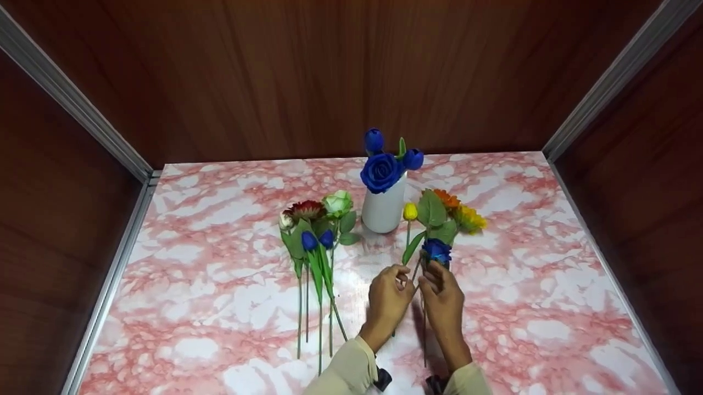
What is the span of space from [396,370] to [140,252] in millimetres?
633

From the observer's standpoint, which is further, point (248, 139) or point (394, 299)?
point (248, 139)

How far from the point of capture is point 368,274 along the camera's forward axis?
658mm

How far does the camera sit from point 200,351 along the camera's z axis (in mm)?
576

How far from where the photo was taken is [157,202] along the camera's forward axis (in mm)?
766

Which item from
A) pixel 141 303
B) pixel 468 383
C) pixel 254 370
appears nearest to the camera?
pixel 468 383

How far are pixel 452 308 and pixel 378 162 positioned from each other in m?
0.279

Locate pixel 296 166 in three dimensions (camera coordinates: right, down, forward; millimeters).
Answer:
(-142, -95, 826)

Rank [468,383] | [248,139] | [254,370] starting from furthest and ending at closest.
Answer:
1. [248,139]
2. [254,370]
3. [468,383]

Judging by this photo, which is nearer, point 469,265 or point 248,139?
point 469,265

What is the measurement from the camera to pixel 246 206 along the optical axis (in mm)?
759

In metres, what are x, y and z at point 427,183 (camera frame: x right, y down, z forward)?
(0.223, -0.046, 0.792)

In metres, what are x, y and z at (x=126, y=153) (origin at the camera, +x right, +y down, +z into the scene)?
(-0.572, -0.122, 0.751)

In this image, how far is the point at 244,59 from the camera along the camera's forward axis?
1.942 feet

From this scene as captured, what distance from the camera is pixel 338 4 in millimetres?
511

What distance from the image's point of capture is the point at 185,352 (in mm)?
576

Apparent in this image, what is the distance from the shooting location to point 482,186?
78.0 cm

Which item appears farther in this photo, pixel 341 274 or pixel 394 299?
pixel 341 274

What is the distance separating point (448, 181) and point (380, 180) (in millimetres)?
391

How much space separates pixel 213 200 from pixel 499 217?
742 millimetres

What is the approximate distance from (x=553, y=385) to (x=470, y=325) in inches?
6.62

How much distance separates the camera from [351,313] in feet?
2.007

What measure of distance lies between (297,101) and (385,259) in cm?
42.6
